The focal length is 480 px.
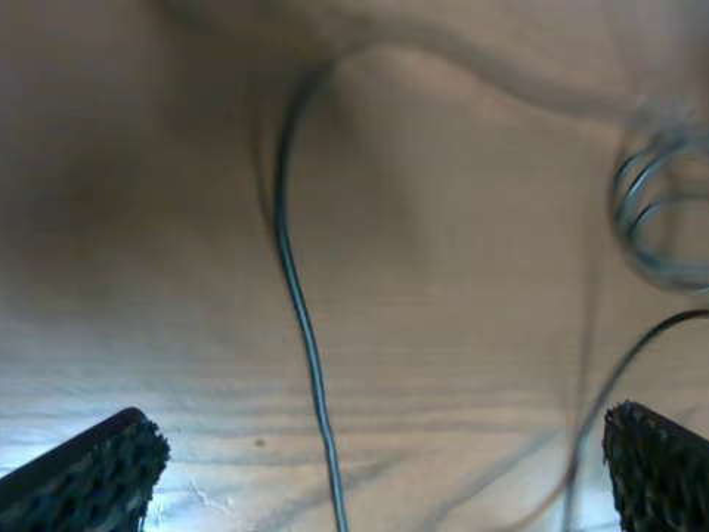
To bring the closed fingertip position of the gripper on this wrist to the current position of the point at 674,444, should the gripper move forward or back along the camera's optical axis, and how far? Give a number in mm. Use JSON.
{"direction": "back", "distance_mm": 25}

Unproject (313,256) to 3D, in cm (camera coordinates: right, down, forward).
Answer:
(-1.8, -0.4, 21.3)

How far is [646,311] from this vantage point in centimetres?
32.9

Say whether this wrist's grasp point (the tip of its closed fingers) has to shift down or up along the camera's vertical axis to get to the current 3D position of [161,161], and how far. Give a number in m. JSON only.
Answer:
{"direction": "up", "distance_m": 0.073}

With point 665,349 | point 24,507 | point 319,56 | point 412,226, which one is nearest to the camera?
point 24,507

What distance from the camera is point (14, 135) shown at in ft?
0.538

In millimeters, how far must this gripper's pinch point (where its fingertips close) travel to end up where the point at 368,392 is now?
132

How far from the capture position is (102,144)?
0.176m

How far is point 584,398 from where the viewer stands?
0.296 metres

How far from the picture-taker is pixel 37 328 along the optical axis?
0.545 ft

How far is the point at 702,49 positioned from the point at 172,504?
18.84 inches

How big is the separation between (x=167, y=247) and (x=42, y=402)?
6.6 cm

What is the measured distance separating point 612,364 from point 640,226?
0.099m

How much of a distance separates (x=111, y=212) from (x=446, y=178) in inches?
6.10

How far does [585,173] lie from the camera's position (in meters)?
0.300

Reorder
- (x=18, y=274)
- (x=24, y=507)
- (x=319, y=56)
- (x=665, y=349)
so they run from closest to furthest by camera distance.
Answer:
(x=24, y=507) < (x=18, y=274) < (x=319, y=56) < (x=665, y=349)

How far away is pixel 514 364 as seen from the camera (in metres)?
0.268

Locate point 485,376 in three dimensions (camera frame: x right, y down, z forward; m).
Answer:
(0.072, 0.060, 0.258)

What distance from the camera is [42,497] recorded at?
0.217 ft

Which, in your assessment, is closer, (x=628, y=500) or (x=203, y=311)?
(x=628, y=500)

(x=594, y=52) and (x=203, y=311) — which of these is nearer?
(x=203, y=311)

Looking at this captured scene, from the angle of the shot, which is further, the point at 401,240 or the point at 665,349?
the point at 665,349

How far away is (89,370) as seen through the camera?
0.568 feet

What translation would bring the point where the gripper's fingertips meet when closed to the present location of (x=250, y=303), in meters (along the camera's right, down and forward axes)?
(-0.047, -0.018, 0.104)

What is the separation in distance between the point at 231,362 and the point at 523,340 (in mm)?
166

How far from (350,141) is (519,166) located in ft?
0.358

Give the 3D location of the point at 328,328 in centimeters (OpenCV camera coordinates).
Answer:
(-1.1, 2.8, 21.6)
